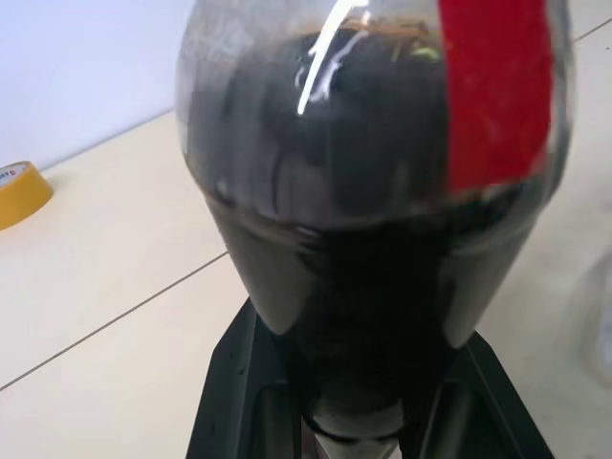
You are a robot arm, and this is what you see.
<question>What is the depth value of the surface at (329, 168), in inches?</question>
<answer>roughly 1.8 inches</answer>
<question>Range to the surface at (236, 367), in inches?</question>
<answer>roughly 2.5 inches</answer>
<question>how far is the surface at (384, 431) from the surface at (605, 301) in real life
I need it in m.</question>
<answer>roughly 0.147 meters</answer>
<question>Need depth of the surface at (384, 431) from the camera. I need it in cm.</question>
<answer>roughly 6.7 centimeters</answer>
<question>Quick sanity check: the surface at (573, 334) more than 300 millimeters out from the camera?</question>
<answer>no</answer>
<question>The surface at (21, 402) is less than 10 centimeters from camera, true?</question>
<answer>no</answer>
